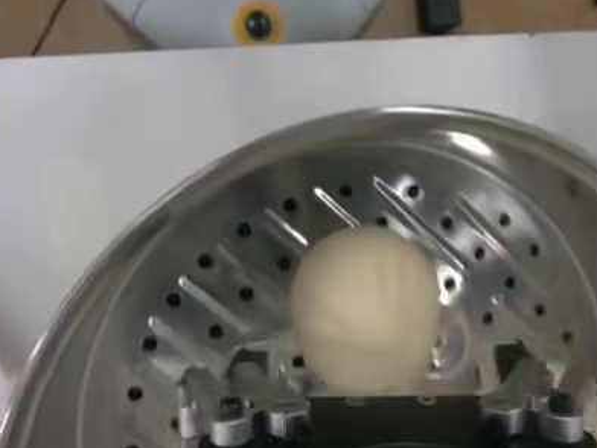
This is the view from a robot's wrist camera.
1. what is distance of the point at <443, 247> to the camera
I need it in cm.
25.5 centimeters
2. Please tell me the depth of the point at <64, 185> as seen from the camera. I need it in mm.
374 millimeters
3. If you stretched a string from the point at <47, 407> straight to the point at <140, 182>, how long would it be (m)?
0.212 meters
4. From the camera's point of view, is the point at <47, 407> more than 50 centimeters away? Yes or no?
no
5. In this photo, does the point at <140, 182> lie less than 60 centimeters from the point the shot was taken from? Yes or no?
yes
